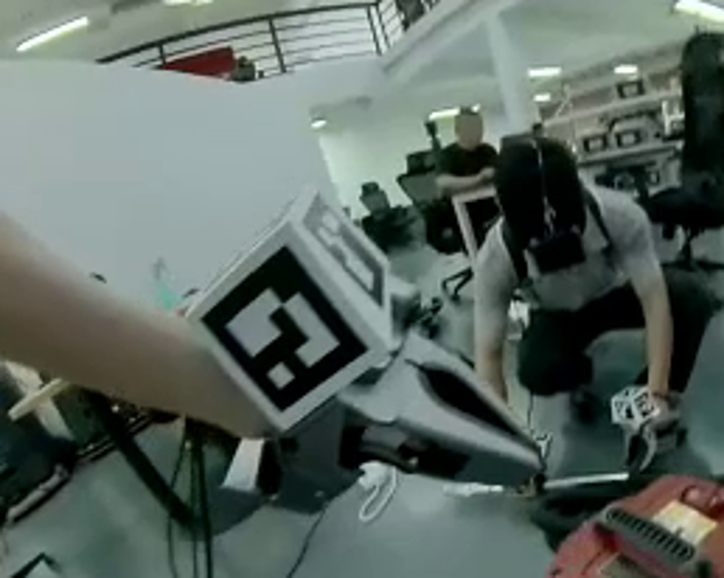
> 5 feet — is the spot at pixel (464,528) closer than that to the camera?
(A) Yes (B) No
A
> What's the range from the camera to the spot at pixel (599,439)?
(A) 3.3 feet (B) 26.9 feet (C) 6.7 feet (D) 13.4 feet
A
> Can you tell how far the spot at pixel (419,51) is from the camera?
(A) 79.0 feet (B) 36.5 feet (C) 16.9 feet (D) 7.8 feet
C
